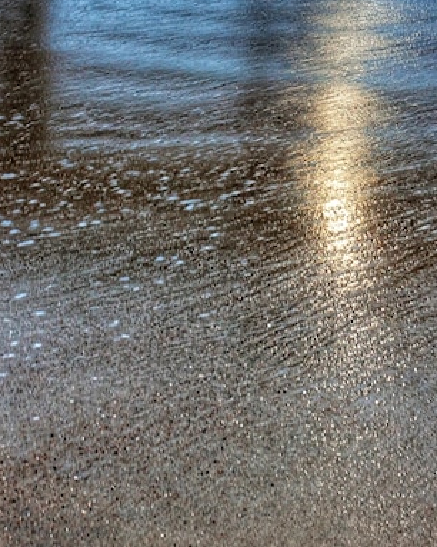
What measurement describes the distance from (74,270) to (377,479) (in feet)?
2.63

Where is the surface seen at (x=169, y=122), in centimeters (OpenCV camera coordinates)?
(-13, -40, 271)

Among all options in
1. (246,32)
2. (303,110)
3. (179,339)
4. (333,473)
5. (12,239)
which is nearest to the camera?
(333,473)

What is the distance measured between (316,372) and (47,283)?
0.58 metres

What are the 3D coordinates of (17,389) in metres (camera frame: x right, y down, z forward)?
(-0.33, 0.19, 1.73)

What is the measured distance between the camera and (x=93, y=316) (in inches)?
75.4

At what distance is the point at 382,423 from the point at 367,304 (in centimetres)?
34

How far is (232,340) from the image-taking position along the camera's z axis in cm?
184

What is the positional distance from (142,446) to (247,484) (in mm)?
182

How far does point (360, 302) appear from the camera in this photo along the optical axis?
76.3 inches

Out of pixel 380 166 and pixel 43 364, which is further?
pixel 380 166

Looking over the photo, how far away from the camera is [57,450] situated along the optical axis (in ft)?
5.25

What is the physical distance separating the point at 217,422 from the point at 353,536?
0.31 meters

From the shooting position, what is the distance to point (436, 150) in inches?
99.6

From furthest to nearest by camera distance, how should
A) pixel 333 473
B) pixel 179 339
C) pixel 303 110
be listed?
pixel 303 110 → pixel 179 339 → pixel 333 473

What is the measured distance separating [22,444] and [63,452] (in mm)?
68

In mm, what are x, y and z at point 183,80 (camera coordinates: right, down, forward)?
(-103, -563, 2985)

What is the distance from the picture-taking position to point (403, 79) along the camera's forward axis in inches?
116

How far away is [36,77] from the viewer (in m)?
3.02

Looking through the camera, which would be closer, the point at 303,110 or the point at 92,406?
the point at 92,406

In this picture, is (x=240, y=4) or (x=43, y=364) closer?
(x=43, y=364)

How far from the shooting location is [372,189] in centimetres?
235

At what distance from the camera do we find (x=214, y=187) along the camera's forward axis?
2.37 metres
